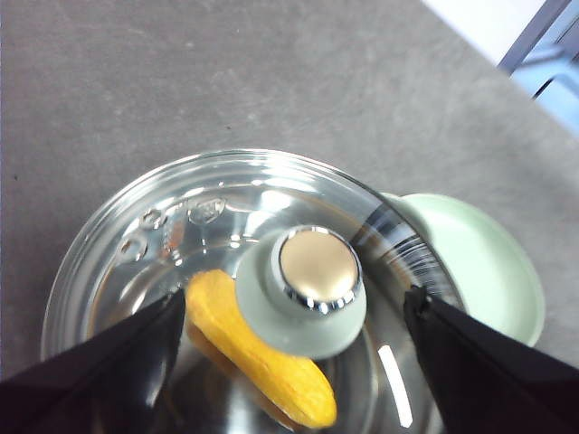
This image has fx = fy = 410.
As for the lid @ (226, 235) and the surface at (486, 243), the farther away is the surface at (486, 243).
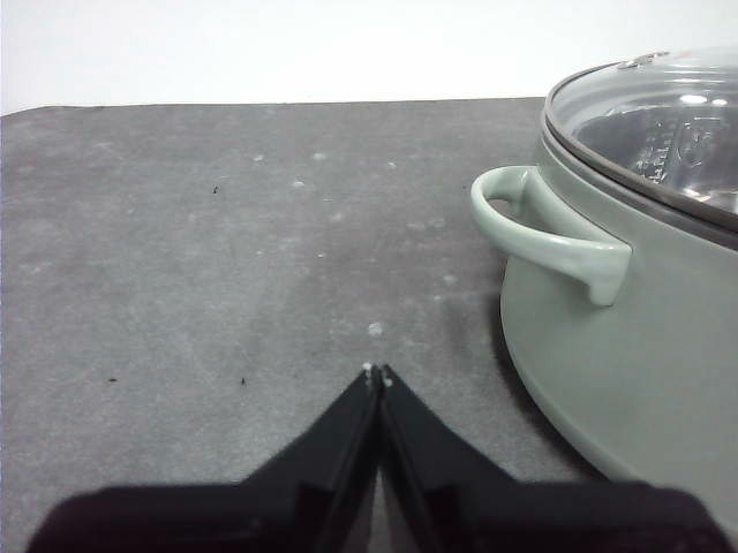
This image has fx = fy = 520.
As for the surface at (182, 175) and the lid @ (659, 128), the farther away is the surface at (182, 175).
